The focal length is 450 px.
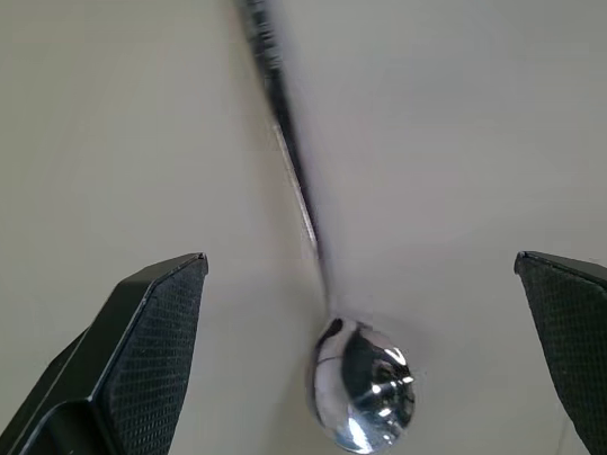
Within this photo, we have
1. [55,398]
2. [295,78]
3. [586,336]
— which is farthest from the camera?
[295,78]

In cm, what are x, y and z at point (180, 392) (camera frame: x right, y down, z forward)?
(-2.3, 3.1, 8.3)

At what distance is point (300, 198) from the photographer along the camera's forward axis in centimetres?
15.4

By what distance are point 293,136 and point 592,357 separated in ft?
0.344

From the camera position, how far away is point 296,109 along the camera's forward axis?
0.148 m

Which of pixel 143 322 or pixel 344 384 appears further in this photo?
pixel 344 384

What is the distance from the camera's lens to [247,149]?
144 mm

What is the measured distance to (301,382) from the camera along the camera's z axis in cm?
16.8

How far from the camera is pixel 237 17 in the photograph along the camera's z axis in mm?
135

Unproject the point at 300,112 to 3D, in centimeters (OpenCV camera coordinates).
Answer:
(-0.1, -3.8, 14.9)

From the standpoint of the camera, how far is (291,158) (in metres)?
0.150

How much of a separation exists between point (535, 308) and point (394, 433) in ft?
0.306

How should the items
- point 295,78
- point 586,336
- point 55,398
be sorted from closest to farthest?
1. point 55,398
2. point 586,336
3. point 295,78

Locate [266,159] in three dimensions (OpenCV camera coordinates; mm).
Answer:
(-12, -22, 147)

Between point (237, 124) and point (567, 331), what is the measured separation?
0.346 feet

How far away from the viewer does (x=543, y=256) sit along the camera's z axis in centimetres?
9.4

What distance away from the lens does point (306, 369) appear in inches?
6.59

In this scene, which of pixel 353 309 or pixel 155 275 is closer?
pixel 155 275

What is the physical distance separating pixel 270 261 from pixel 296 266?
0.010 meters

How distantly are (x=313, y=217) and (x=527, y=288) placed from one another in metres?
0.076

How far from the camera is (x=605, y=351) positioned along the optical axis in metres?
0.072

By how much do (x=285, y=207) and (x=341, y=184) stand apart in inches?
0.89
